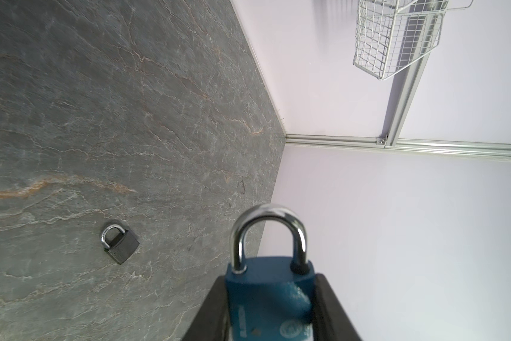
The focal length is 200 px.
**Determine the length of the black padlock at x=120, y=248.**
4.6 cm

